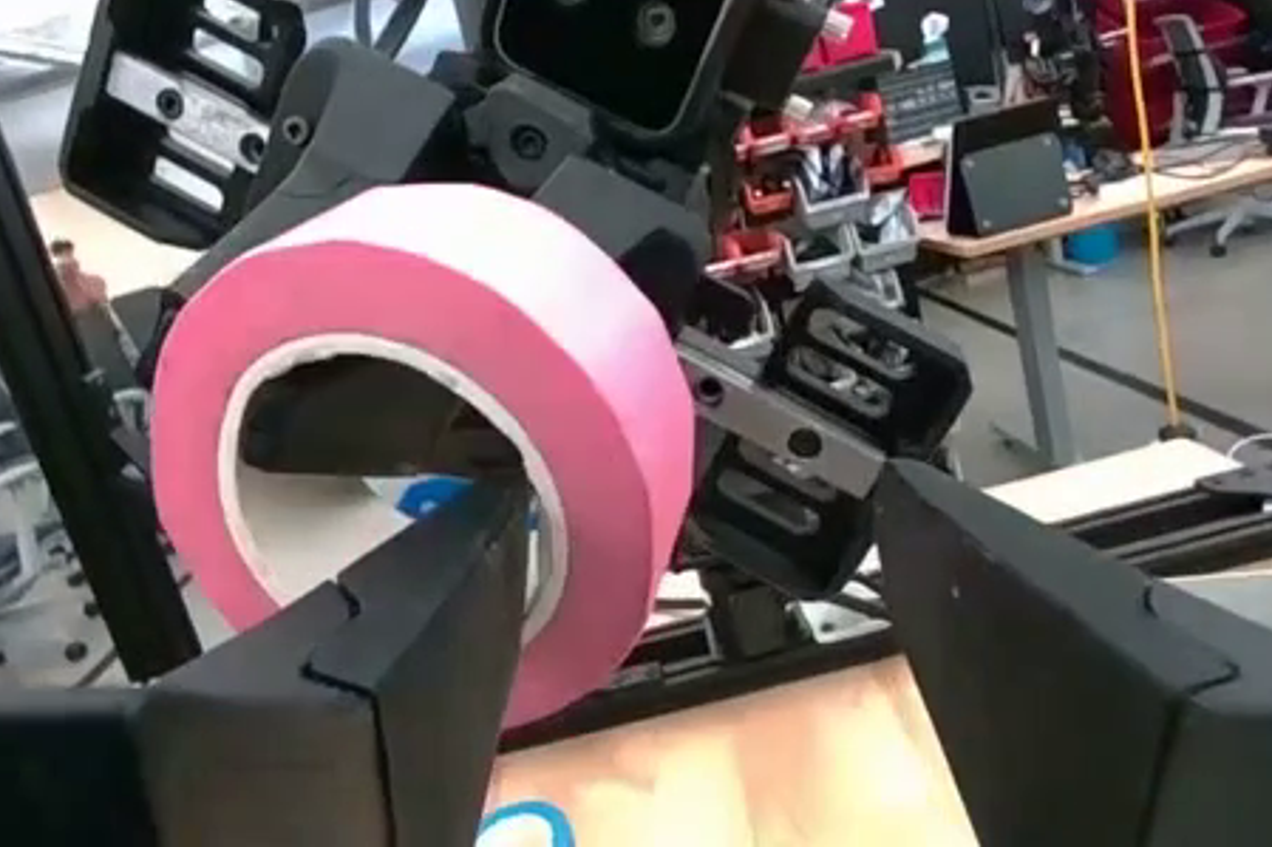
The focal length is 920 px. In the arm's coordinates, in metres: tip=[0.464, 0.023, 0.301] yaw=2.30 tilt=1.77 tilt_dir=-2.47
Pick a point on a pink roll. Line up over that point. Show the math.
Pink roll: at (434, 279)
Going straight down, the gripper lands at: (702, 497)
Offset right in the image ≈ -0.019 m
Offset up in the image ≈ -0.017 m, after correcting for the viewing angle (in raw pixels, the point is above the landing spot)
Image right, in the arm's axes = (cos(yaw), sin(yaw)) = (cos(2.30), sin(2.30)) = (-0.666, 0.746)
Image up, in the arm's axes = (-sin(yaw), cos(yaw)) = (-0.746, -0.666)
Move = offset right · image right + offset up · image up = -0.019 · (-0.666, 0.746) + (-0.017) · (-0.746, -0.666) = (0.025, -0.003) m
Goal = tip + move = (0.464, 0.023) + (0.025, -0.003) = (0.489, 0.020) m
Distance to move = √(0.025² + (-0.003)²) = 0.025 m
Lined up before moving (within 0.02 m)? 0.025 ≥ 0.02, so no
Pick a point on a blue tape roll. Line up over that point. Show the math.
Blue tape roll: at (531, 808)
Going straight down, the gripper lands at: (702, 497)
Offset right in the image ≈ -0.126 m
Offset up in the image ≈ 0.332 m, after correcting for the viewing angle (in raw pixels, the point is below the landing spot)
Image right, in the arm's axes = (cos(yaw), sin(yaw)) = (cos(2.30), sin(2.30)) = (-0.666, 0.746)
Image up, in the arm's axes = (-sin(yaw), cos(yaw)) = (-0.746, -0.666)
Move = offset right · image right + offset up · image up = -0.126 · (-0.666, 0.746) + 0.332 · (-0.746, -0.666) = (-0.164, -0.315) m
Goal = tip + move = (0.464, 0.023) + (-0.164, -0.315) = (0.300, -0.292) m
Distance to move = √((-0.164)² + (-0.315)²) = 0.355 m
Lined up before moving (within 0.02 m)? 0.355 ≥ 0.02, so no
